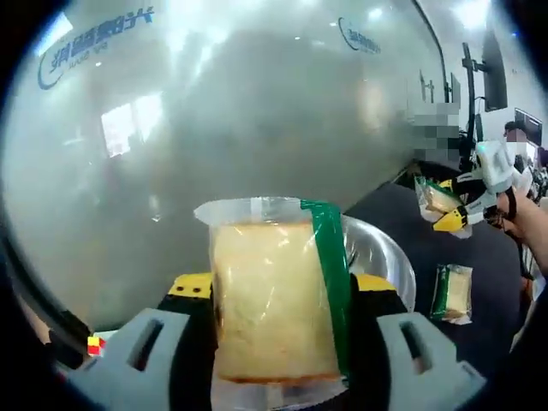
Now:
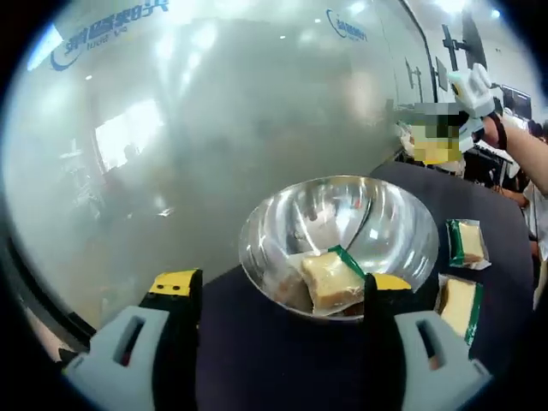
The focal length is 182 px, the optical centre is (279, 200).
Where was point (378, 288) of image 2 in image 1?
on the gripper
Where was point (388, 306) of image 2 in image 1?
on the gripper
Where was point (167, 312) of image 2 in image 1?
on the gripper
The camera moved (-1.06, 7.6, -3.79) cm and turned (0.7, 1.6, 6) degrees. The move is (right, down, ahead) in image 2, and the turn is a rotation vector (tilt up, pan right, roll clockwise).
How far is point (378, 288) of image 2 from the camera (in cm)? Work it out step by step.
Same point in image 1: it moves with the camera, so can't triangulate
Depth by eye ≈ 8.0 cm
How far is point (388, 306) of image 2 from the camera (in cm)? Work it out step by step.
Same point in image 1: it moves with the camera, so can't triangulate
Depth by eye ≈ 6.3 cm
